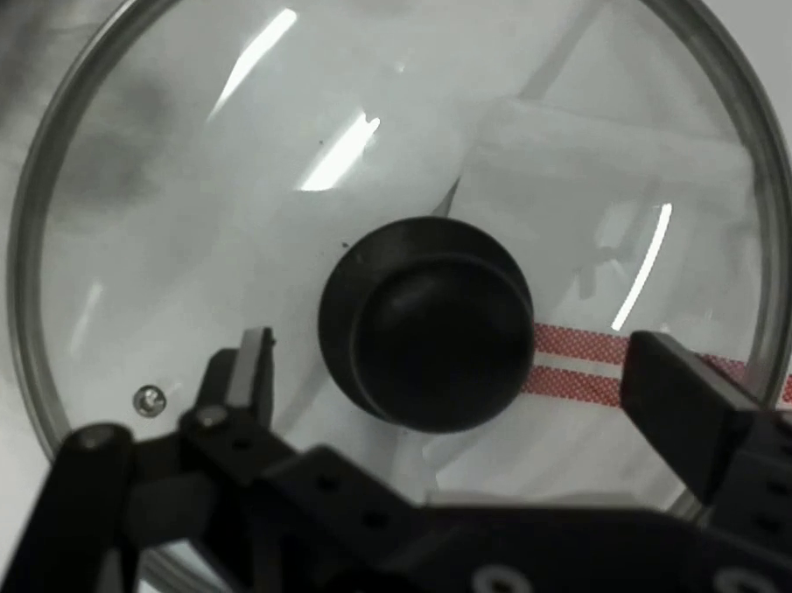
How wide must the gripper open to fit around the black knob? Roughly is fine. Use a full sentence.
The estimated width of the black knob is 6 cm.
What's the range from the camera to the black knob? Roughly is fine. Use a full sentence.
From the viewpoint of this photo, the black knob is 16 cm away.
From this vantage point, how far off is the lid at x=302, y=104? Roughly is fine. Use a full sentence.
The photo places the lid at x=302, y=104 at a depth of 20 cm.
